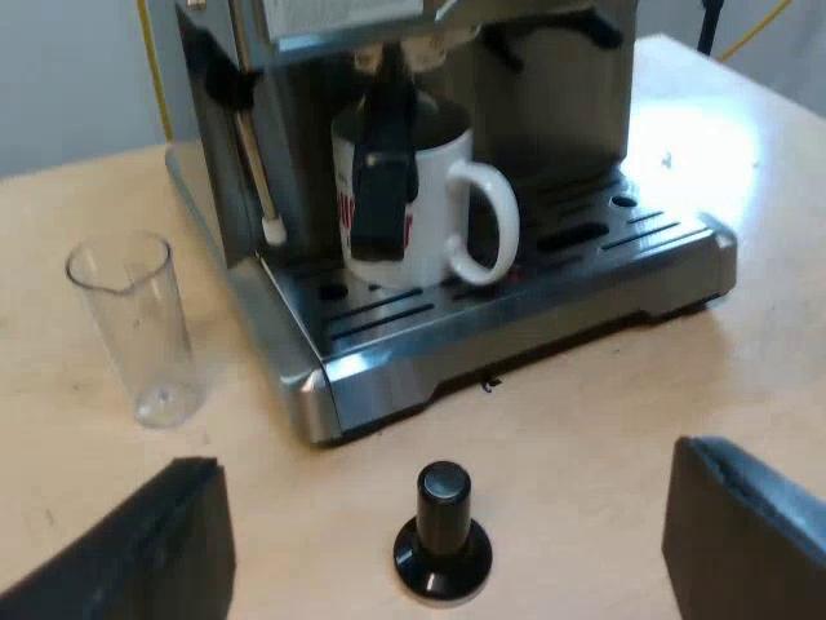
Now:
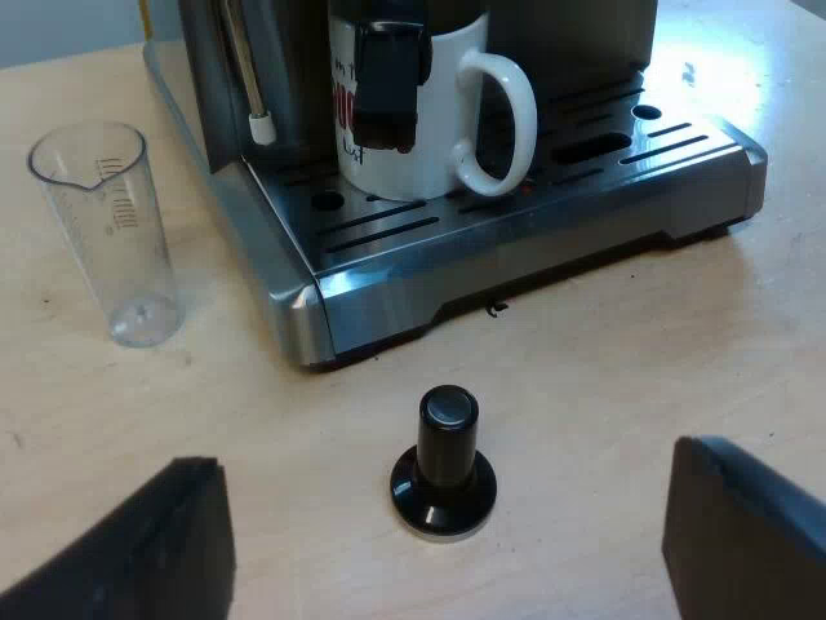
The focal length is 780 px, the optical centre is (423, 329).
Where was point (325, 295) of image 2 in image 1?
[332, 378]
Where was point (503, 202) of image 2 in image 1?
[493, 288]
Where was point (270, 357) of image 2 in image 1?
[282, 435]
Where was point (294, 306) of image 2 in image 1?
[303, 389]
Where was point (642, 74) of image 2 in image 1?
[619, 166]
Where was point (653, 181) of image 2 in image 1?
[629, 266]
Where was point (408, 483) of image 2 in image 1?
[410, 552]
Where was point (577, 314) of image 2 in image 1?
[565, 388]
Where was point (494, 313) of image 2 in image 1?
[489, 388]
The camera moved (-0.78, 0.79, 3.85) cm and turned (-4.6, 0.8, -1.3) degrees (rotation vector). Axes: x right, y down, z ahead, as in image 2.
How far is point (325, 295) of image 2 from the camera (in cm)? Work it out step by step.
Same point in image 1: (332, 378)
Lens distortion: small
Corrected for the turn = (332, 378) rotated by (4.6, -0.8, 1.3) degrees = (321, 313)
Shift in y = 313 − 295 = 18 px
Pixels from centre = 313 − 329 = -16 px
Depth = (focal length × move down − pixels from centre × move ahead) ÷ shift = (780 × 0.79 − (-16) × 3.85) ÷ 18 = (616.2 − (-61.6)) ÷ 18 = 677.8 ÷ 18 = 37.7 cm
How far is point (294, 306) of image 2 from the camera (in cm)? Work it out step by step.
Same point in image 1: (303, 389)
Lens distortion: small
Corrected for the turn = (303, 389) rotated by (4.6, -0.8, 1.3) degrees = (292, 323)
Shift in y = 323 − 306 = 17 px
Pixels from centre = 323 − 329 = -6 px
Depth = (focal length × move down − pixels from centre × move ahead) ÷ shift = (780 × 0.79 − (-6) × 3.85) ÷ 17 = (616.2 − (-23.1)) ÷ 17 = 639.3 ÷ 17 = 37.6 cm
